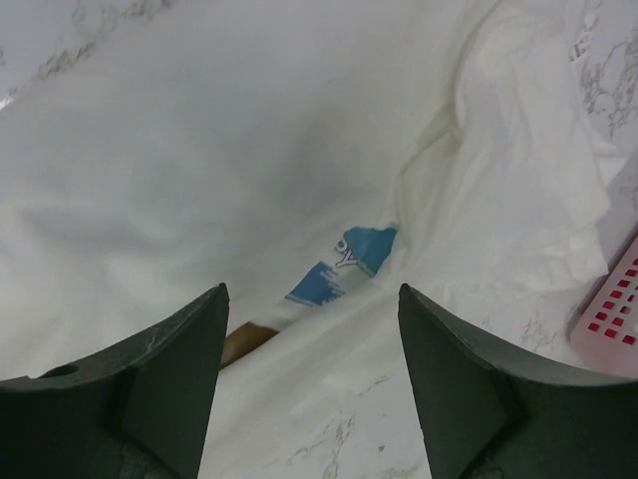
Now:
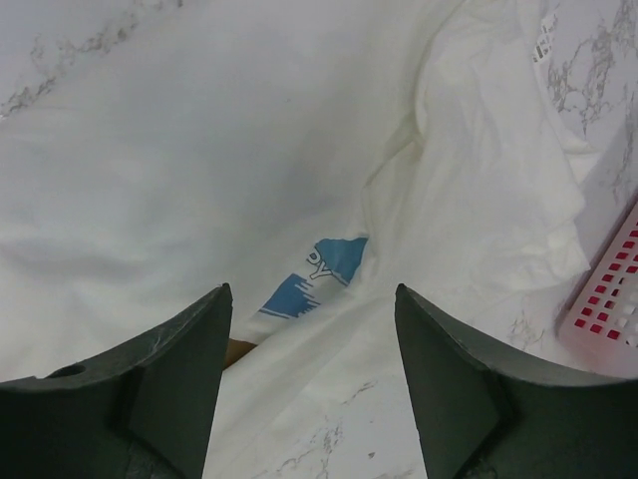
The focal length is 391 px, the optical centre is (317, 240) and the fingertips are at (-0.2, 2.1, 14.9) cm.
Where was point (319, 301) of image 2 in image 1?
[344, 291]
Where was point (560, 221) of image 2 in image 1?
[584, 223]
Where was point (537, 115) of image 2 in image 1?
[571, 114]
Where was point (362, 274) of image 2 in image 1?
[392, 264]
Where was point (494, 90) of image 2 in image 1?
[531, 86]
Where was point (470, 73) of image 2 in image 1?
[508, 68]
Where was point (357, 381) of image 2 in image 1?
[375, 373]
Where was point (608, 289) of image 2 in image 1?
[624, 295]
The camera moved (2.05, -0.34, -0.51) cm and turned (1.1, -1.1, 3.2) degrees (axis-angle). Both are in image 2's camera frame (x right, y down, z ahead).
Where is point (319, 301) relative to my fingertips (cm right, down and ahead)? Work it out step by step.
Same point in image 1: (344, 291)
Lens distortion: small
Corrected for the turn = (344, 291) rotated by (-1.1, 1.1, -3.2) degrees = (355, 297)
Disparity in x = 355 − 319 = 36 px
Pixels from centre = 355 − 317 = 38 px
Depth = (focal length × move right − pixels from centre × move ahead) ÷ disparity = (391 × 2.05 − 38 × (-0.51)) ÷ 36 = (801.55 − (-19.38)) ÷ 36 = 820.93 ÷ 36 = 22.8 cm
Right of the camera = (x − centre x) × depth ÷ focal length = (319 − 317) × 22.8 ÷ 391 = 0.1 cm
Down from the camera = (y − centre y) × depth ÷ focal length = (301 − 240) × 22.8 ÷ 391 = 3.6 cm
From the fingertips = (right, down, depth) − fingertips = (0.1, 3.6, 22.8) − (-0.2, 2.1, 14.9) = (0.3, 1.5, 7.9) cm
If I closed now, would that point be between the fingertips? no
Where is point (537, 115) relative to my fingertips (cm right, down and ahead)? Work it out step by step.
Same point in image 1: (571, 114)
Lens distortion: small
Corrected for the turn = (571, 114) rotated by (-1.1, 1.1, -3.2) degrees = (573, 106)
Disparity in x = 573 − 537 = 36 px
Pixels from centre = 573 − 317 = 256 px
Depth = (focal length × move right − pixels from centre × move ahead) ÷ disparity = (391 × 2.05 − 256 × (-0.51)) ÷ 36 = (801.55 − (-130.56)) ÷ 36 = 932.11 ÷ 36 = 25.9 cm
Right of the camera ≈ 14.8 cm
Down from the camera ≈ -8.4 cm
From the fingertips = (right, down, depth) − fingertips = (14.8, -8.4, 25.9) − (-0.2, 2.1, 14.9) = (15.0, -10.5, 11.0) cm
If I closed now, would that point be between the fingertips? no
